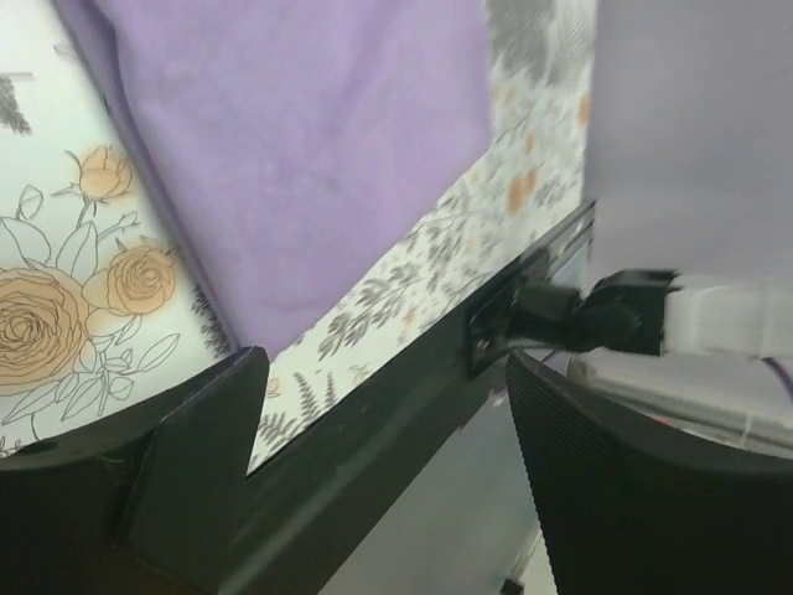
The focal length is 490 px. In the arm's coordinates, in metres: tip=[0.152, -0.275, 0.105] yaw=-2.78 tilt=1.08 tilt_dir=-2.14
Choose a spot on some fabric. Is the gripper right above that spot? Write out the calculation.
Fabric: pixel (293, 130)
Where the gripper would land: (190, 303)
Error right in the picture ≈ 0.049 m
Error up in the picture ≈ 0.068 m
Picture right, in the arm's axes = (cos(yaw), sin(yaw)) = (cos(-2.78), sin(-2.78)) = (-0.935, -0.354)
Picture up, in the arm's axes = (-sin(yaw), cos(yaw)) = (0.354, -0.935)
Move = error right × picture right + error up × picture up = 0.049 × (-0.935, -0.354) + 0.068 × (0.354, -0.935) = (-0.022, -0.081) m
Goal = tip + move = (0.152, -0.275) + (-0.022, -0.081) = (0.130, -0.356) m
Distance to move = √((-0.022)² + (-0.081)²) = 0.084 m
Lined up (within 0.02 m)? 0.084 ≥ 0.02, so no
